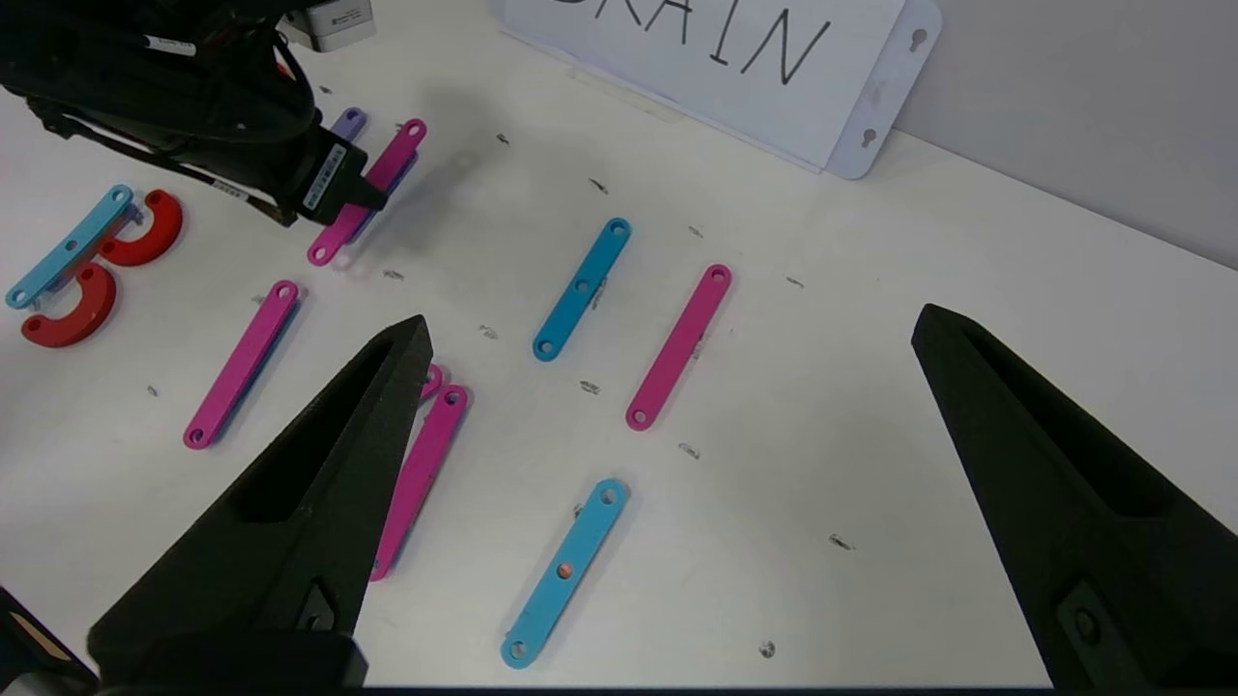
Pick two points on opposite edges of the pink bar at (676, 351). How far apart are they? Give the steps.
Actual span ≈ 12.9 cm
Edges: (633, 428), (725, 266)
Apparent span = sqrt((725 - 633)^2 + (428 - 266)^2) = 186 px
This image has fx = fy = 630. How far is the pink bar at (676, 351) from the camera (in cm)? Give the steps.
Distance from the camera = focal length * actual span / apparent span = 630 * 12.9 / 186 = 43.7 cm
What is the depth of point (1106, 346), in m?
0.403
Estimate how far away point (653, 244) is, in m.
0.452
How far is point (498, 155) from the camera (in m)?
0.489
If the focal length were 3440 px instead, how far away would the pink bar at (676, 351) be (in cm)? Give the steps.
Distance from the camera = focal length * actual span / apparent span = 3440 * 12.9 / 186 = 238.6 cm
